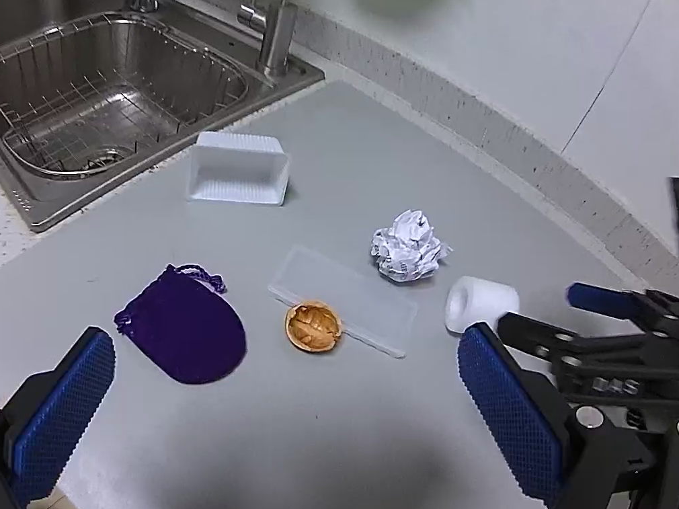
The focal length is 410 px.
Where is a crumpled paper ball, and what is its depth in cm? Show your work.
Pixel: (406, 246)
Endpoints: (377, 268), (434, 234)
Span in pixels = √((434 − 377)² + (268 − 234)²) = 66 px
Real span ≈ 5.1 cm
Depth = focal length × real span / span in pixels = 410 × 5.1 / 66 = 31.7 cm
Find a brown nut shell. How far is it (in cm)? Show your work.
Pixel: (313, 328)
Endpoints: (284, 327), (342, 327)
Span in pixels = 342 − 284 = 58 px
Real span ≈ 3.8 cm
Depth = focal length × real span / span in pixels = 410 × 3.8 / 58 = 26.9 cm
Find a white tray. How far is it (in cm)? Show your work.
Pixel: (238, 179)
Endpoints: (190, 164), (290, 171)
Span in pixels = √((290 − 190)² + (171 − 164)²) = 100 px
Real span ≈ 8.0 cm
Depth = focal length × real span / span in pixels = 410 × 8.0 / 100 = 32.8 cm
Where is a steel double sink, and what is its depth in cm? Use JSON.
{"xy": [95, 81], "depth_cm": 59.2}
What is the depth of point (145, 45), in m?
0.566
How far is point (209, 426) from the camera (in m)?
0.218
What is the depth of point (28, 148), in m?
0.354
